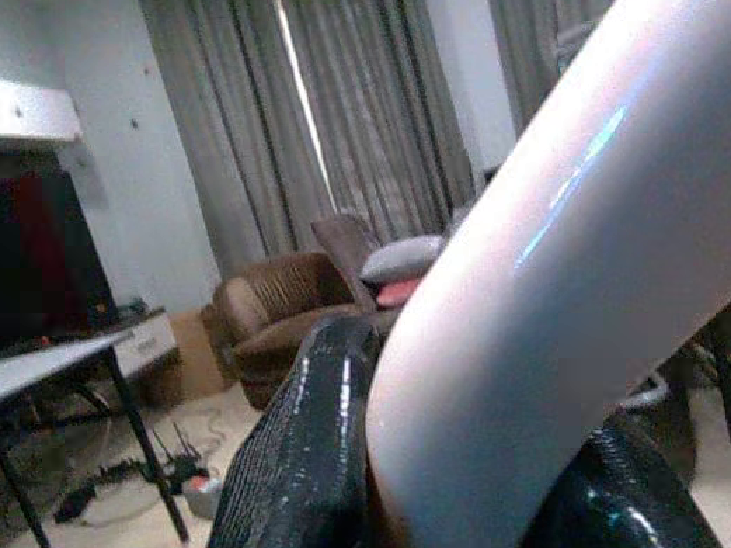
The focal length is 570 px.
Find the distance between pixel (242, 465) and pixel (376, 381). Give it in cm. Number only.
1.8
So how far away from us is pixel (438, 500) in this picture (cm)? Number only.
6.0
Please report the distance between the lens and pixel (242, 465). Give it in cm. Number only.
6.1
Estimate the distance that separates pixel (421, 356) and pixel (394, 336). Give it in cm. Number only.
0.6
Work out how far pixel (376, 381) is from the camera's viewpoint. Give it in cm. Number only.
6.7
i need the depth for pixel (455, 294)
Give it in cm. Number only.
6.0
